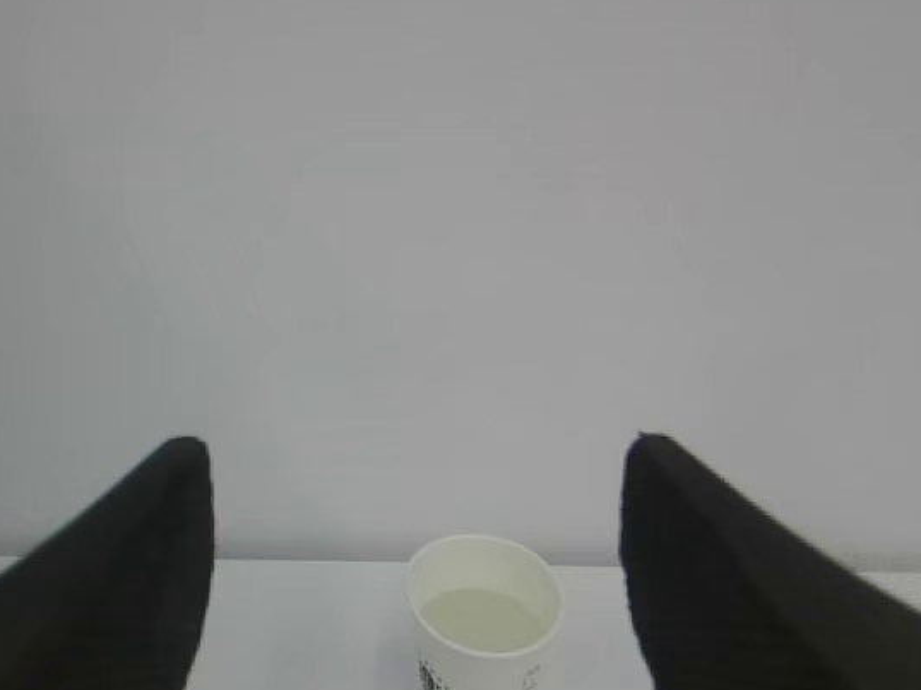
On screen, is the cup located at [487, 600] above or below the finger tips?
below
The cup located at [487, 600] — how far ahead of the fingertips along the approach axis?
0.287 meters
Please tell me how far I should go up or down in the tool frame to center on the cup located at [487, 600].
0.276 meters down
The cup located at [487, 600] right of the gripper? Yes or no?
yes
